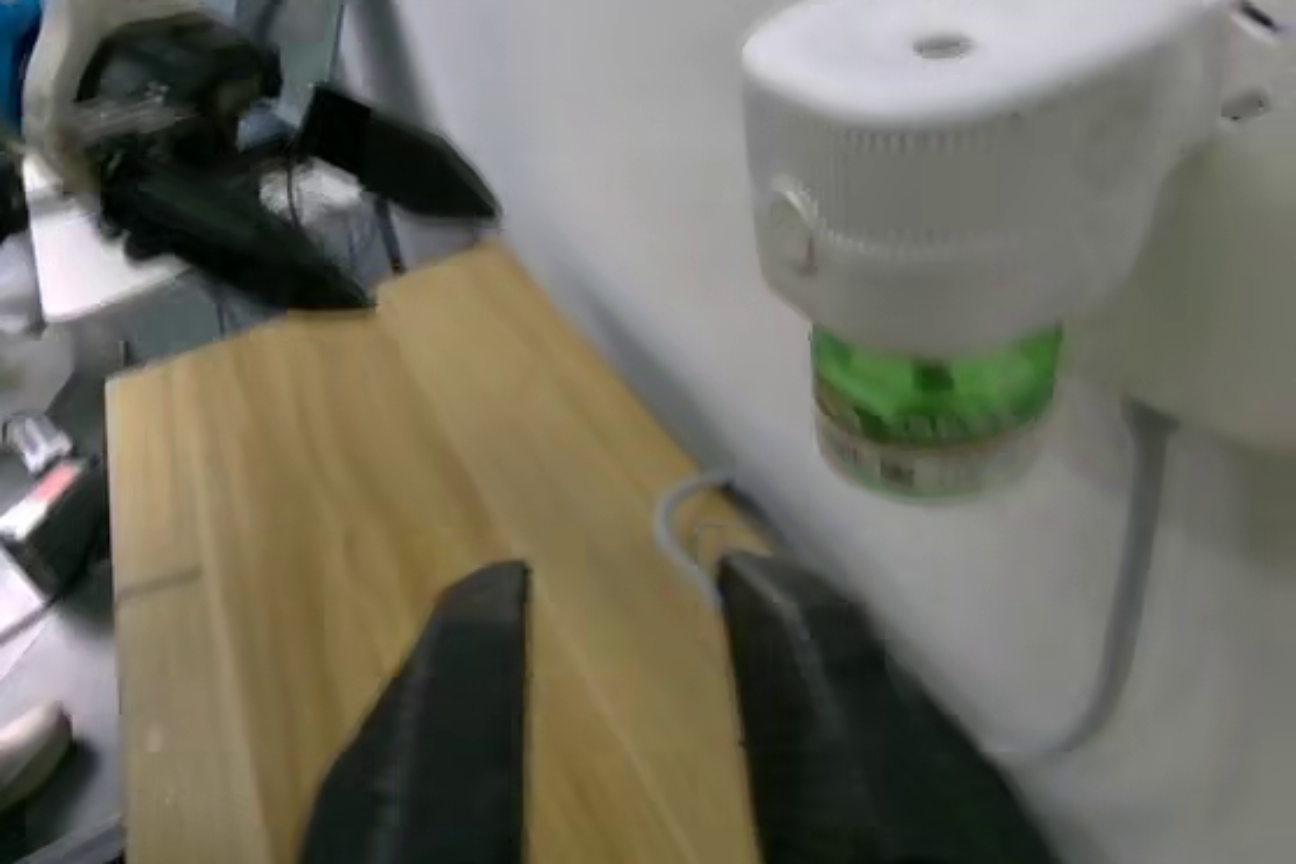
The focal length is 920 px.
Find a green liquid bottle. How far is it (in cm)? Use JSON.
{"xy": [909, 426], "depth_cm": 16.4}
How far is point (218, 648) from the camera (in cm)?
43.4
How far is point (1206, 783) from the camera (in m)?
0.250
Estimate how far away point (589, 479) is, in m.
0.466
